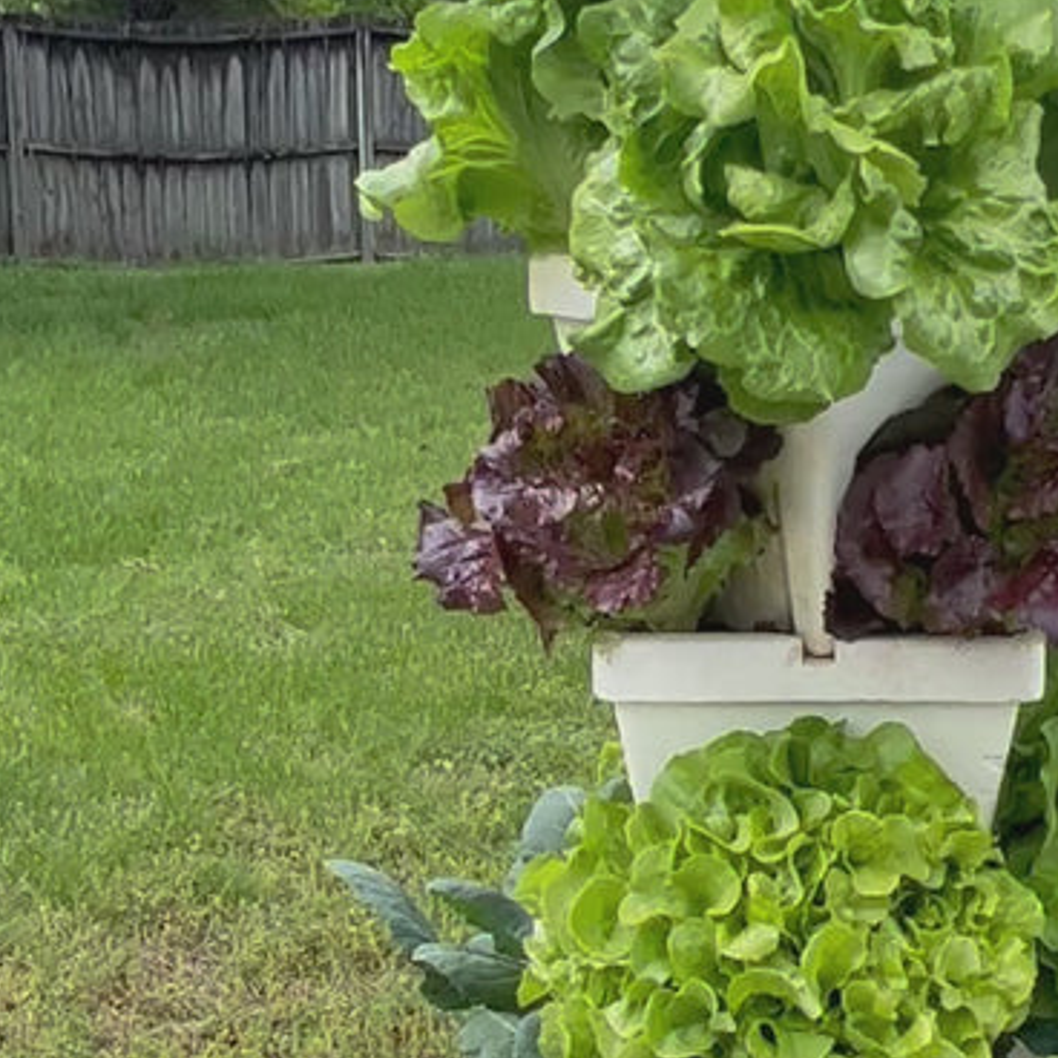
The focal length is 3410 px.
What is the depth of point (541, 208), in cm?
174.2
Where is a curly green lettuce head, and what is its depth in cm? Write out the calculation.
Pixel: (780, 950)
Edge pixels: (544, 1024), (1022, 886)
Size in pixels = sqrt((1022 - 544)^2 + (1024 - 886)^2) = 498 px
Actual size ≈ 23.9 cm
Distance from the camera = focal length * actual size / size in pixels = 3410 * 23.9 / 498 = 163.7 cm
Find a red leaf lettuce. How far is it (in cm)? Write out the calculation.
Pixel: (599, 504)
Edge pixels: (418, 544), (777, 449)
Size in pixels = sqrt((777 - 418)^2 + (544 - 449)^2) = 371 px
Actual size ≈ 18.0 cm
Distance from the camera = focal length * actual size / size in pixels = 3410 * 18.0 / 371 = 165.4 cm
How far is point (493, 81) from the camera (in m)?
1.72
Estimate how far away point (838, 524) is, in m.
1.67
